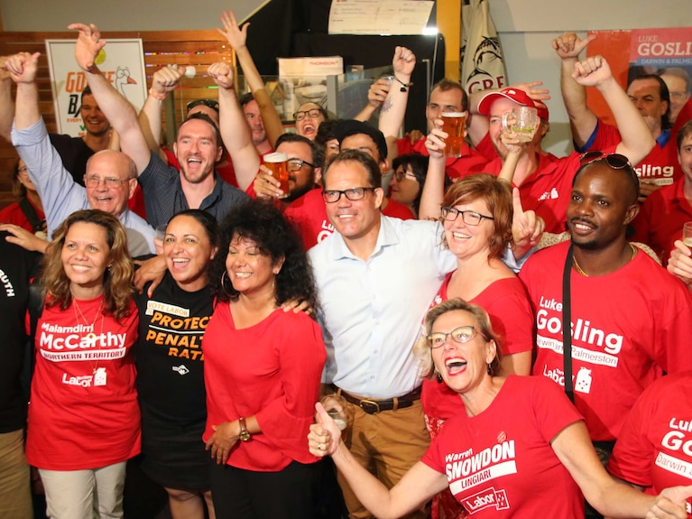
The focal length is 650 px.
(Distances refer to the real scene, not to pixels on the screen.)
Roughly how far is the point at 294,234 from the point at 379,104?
177 centimetres

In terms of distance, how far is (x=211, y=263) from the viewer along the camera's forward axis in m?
2.79

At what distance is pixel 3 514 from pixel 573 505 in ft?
8.30

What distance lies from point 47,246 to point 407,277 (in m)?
1.66

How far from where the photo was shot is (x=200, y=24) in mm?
7095

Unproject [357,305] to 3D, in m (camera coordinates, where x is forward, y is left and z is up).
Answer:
(2.70, -0.05, -0.19)

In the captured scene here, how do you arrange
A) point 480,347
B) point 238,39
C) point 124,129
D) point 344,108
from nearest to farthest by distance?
1. point 480,347
2. point 124,129
3. point 238,39
4. point 344,108

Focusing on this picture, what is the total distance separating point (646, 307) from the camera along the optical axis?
2242mm

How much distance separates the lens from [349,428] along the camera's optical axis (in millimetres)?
2807

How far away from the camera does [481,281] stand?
2470 mm

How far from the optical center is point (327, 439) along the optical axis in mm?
2279

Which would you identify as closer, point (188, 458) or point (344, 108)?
point (188, 458)

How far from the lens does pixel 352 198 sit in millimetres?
2711

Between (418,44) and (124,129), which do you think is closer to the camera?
(124,129)

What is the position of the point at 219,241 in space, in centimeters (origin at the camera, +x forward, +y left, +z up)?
(275, 53, 8)

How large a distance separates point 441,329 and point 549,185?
1.31 m

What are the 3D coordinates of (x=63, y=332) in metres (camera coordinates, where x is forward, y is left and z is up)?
(2.81, 1.21, -0.31)

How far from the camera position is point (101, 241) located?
113 inches

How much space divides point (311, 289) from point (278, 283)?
0.14 meters

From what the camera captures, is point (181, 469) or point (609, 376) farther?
point (181, 469)

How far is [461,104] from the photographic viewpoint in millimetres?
4031

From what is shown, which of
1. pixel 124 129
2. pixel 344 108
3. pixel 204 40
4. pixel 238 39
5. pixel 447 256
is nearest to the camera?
pixel 447 256

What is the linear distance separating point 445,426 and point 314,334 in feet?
2.01
